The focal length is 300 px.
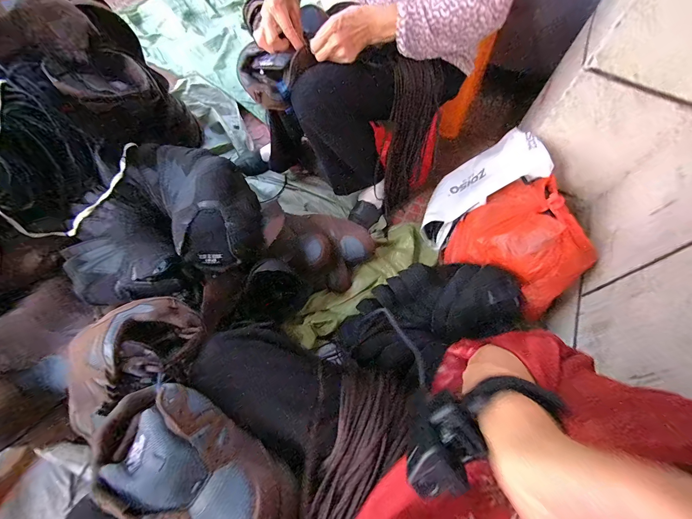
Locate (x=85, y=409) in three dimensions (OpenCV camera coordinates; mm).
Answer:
(-340, 196, 393)

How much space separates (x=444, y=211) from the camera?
843mm

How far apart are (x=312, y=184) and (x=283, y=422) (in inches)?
30.01

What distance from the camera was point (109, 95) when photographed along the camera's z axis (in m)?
0.662

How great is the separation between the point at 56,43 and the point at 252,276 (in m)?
0.619

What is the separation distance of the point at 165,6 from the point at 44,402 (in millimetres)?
1551

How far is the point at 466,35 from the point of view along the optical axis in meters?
0.570

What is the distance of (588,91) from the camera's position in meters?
0.642

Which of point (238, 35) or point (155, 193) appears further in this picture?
point (238, 35)

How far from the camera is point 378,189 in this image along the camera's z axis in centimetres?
88.7

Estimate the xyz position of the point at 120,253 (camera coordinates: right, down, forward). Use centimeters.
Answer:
(-44.3, -1.1, 58.9)

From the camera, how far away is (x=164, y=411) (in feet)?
1.072

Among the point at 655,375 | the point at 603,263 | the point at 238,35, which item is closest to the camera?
the point at 655,375

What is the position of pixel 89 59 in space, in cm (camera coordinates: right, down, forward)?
(-55.8, -43.5, 65.4)

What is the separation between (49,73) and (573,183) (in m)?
1.214

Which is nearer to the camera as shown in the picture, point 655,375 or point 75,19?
point 655,375

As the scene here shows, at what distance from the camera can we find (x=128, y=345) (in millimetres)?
367

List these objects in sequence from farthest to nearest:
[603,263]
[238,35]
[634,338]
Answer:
1. [238,35]
2. [603,263]
3. [634,338]

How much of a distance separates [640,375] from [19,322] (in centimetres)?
105.1

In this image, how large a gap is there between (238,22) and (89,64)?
92.1 centimetres

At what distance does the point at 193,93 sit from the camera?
111.7 centimetres

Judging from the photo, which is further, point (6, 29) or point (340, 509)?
point (6, 29)

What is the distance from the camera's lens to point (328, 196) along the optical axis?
980mm
